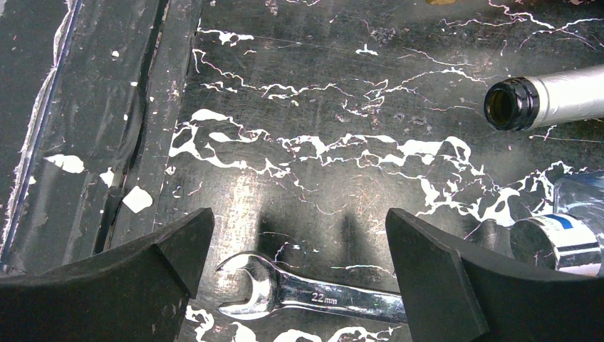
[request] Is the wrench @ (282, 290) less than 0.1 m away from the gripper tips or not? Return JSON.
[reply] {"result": true}
